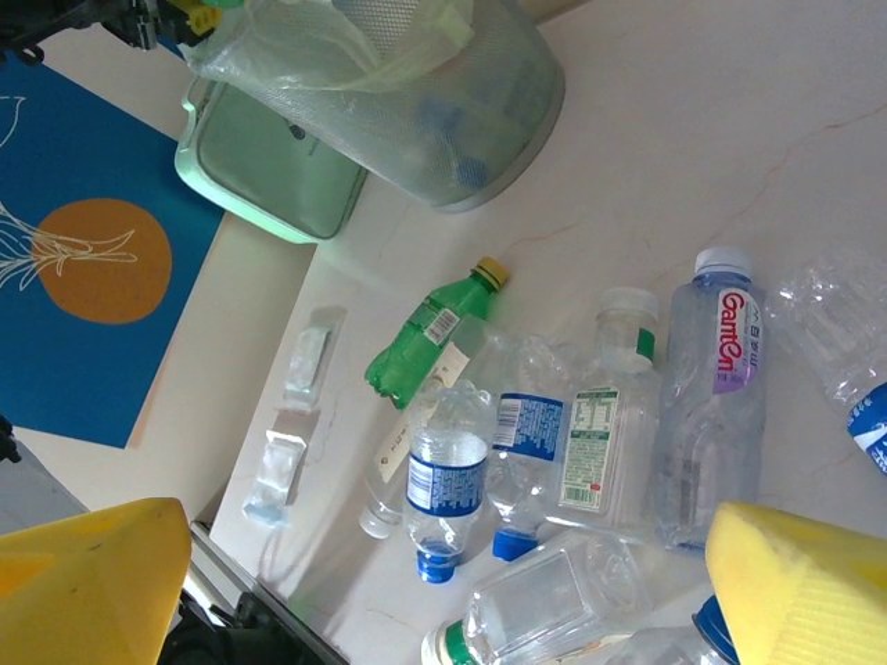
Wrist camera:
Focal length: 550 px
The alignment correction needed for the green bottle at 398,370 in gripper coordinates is 4.2 centimeters to the left and 17.5 centimeters down.
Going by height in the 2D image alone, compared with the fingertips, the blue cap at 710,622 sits lower.
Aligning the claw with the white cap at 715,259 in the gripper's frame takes 16.5 centimeters to the right and 3.7 centimeters down.
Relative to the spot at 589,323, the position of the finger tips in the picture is lower.
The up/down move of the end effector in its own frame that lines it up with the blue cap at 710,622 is 17.6 centimeters down.
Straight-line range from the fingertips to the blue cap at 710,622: 24.4 centimeters.
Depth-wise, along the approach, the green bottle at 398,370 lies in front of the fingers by 34.7 centimeters.
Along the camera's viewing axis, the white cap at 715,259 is 33.3 centimeters out.
